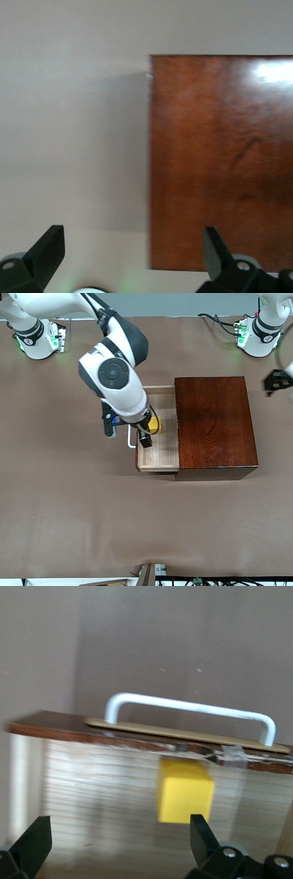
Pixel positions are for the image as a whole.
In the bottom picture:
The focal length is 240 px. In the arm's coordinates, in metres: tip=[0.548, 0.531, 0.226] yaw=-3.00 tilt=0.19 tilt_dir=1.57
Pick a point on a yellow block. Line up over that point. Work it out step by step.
Yellow block: at (185, 799)
Spot straight below the gripper: (128, 757)
Offset right in the image: about 0.055 m
Offset up in the image: about -0.022 m
Image right, in the arm's axes = (cos(yaw), sin(yaw)) = (cos(-3.00), sin(-3.00)) = (-0.990, -0.141)
Image up, in the arm's axes = (-sin(yaw), cos(yaw)) = (0.141, -0.990)
Move = offset right * image right + offset up * image up = 0.055 * (-0.990, -0.141) + (-0.022) * (0.141, -0.990) = (-0.058, 0.014) m
Goal = tip + move = (0.548, 0.531) + (-0.058, 0.014) = (0.490, 0.545) m
Distance to move = sqrt((-0.058)^2 + 0.014^2) = 0.060 m
Lined up before moving (within 0.02 m)? 0.060 >= 0.02, so no
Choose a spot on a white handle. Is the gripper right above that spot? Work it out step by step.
White handle: at (190, 708)
Spot straight below the gripper: (128, 757)
Offset right in the image: about 0.060 m
Offset up in the image: about 0.061 m
Image right, in the arm's axes = (cos(yaw), sin(yaw)) = (cos(-3.00), sin(-3.00)) = (-0.990, -0.141)
Image up, in the arm's axes = (-sin(yaw), cos(yaw)) = (0.141, -0.990)
Move = offset right * image right + offset up * image up = 0.060 * (-0.990, -0.141) + 0.061 * (0.141, -0.990) = (-0.051, -0.069) m
Goal = tip + move = (0.548, 0.531) + (-0.051, -0.069) = (0.497, 0.462) m
Distance to move = sqrt((-0.051)^2 + (-0.069)^2) = 0.086 m
Lined up (within 0.02 m)? 0.086 >= 0.02, so no
